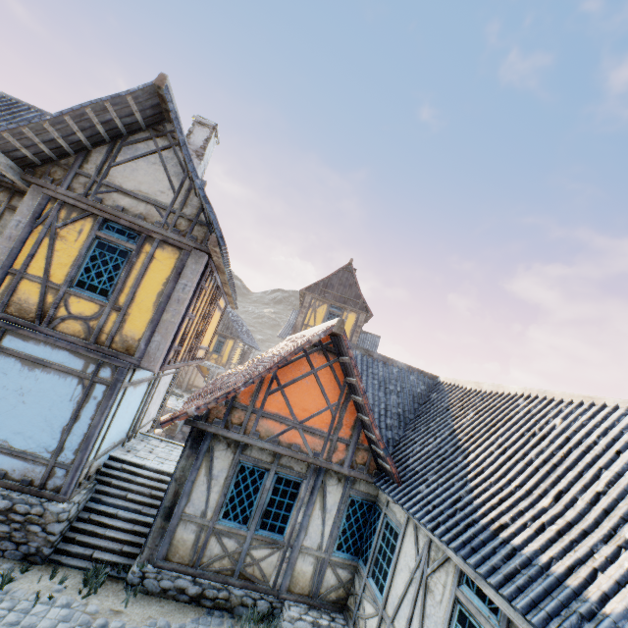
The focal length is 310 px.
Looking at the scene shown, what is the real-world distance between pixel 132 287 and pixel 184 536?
551 cm

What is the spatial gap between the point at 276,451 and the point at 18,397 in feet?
17.8

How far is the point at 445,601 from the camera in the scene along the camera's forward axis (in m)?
4.75

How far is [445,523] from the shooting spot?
4984 millimetres

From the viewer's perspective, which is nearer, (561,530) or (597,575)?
(597,575)

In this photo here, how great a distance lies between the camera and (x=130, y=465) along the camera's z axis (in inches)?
324

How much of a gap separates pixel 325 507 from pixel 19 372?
284 inches

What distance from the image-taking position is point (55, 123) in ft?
21.0

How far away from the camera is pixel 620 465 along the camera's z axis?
4.31 meters

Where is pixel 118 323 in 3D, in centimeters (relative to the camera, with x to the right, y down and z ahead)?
(-440, 21, 706)

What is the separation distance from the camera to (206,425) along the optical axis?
21.1 ft

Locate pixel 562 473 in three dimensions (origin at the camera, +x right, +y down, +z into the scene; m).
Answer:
(3.74, 2.40, 4.72)

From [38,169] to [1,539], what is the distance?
763cm

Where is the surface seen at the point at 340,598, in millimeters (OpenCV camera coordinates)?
(608, 6400, 7074)

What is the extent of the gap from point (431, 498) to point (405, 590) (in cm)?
165

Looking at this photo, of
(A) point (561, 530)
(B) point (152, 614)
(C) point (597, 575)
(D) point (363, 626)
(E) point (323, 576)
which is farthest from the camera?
(E) point (323, 576)

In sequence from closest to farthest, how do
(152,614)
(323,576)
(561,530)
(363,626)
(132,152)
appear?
1. (561,530)
2. (152,614)
3. (363,626)
4. (323,576)
5. (132,152)

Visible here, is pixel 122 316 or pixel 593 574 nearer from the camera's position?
pixel 593 574

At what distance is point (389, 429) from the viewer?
27.2ft

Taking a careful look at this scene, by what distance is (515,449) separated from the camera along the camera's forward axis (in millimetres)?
5668

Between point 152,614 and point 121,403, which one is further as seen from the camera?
point 121,403

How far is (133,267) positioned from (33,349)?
2.62m

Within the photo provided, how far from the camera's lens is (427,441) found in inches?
295
